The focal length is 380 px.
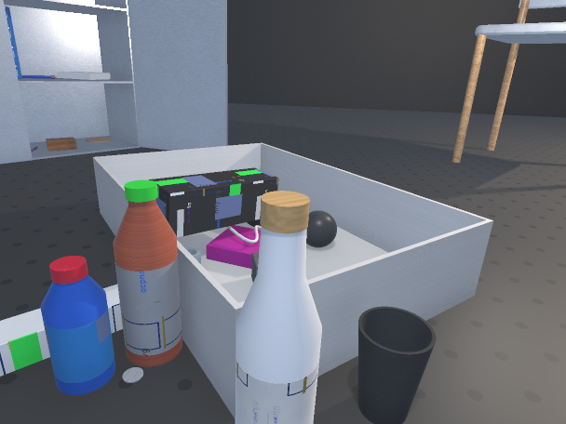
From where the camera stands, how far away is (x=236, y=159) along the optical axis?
3.125 feet

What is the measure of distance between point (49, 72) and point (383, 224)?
133.7cm

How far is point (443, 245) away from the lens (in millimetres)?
475

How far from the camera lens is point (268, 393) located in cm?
25.2

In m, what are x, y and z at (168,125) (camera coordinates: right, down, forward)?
(-0.406, -0.306, 1.363)

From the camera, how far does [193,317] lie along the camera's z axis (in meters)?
0.41

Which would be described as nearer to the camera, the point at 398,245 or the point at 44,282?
the point at 44,282

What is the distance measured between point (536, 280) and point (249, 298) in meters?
0.57

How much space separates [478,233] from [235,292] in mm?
339

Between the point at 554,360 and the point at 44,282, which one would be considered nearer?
the point at 554,360

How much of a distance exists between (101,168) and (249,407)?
0.58 metres

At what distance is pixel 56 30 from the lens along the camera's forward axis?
4.435ft

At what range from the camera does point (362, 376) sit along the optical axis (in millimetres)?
352

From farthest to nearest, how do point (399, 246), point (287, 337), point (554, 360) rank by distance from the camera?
point (399, 246) → point (554, 360) → point (287, 337)

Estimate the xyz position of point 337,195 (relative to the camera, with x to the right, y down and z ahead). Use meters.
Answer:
(0.109, -0.033, 0.775)

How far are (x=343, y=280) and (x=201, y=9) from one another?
44.03 inches

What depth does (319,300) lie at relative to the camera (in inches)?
14.61

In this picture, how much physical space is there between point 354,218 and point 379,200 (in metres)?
0.08

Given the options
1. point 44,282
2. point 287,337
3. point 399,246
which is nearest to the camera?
point 287,337

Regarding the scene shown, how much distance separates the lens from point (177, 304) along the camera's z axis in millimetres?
411

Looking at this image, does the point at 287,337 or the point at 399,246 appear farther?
the point at 399,246

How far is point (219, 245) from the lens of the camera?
0.63 meters

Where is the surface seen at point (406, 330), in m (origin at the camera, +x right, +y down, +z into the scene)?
(0.118, 0.114, 0.371)
